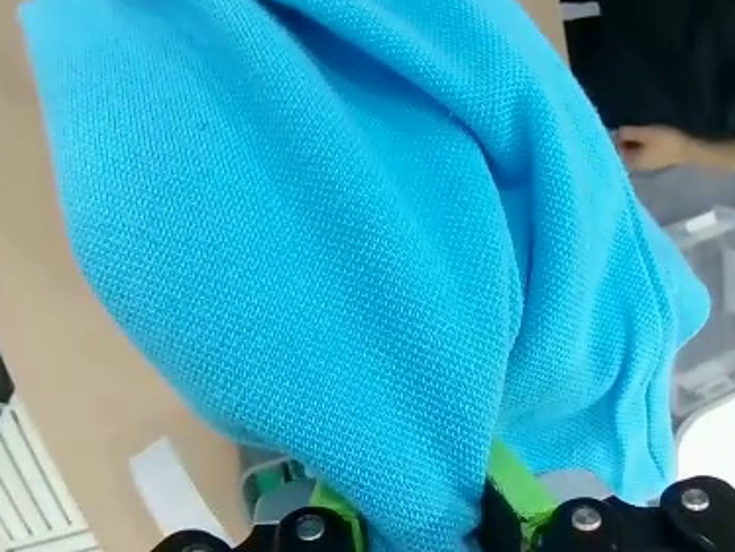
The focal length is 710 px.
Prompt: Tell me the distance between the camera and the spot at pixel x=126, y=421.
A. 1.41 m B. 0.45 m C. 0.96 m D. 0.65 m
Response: D.

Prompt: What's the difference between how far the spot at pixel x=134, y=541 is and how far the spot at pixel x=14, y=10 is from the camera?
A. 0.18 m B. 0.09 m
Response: A.

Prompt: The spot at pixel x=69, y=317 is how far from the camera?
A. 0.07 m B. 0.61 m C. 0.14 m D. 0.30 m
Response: B.

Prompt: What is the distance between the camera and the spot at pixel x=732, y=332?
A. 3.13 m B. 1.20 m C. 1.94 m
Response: C.

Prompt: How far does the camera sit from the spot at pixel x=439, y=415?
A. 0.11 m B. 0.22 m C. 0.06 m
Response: A.

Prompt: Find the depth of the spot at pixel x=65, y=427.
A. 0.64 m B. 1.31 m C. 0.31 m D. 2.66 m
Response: A.

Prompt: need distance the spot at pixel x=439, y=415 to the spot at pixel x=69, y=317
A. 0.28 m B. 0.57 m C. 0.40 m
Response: B.

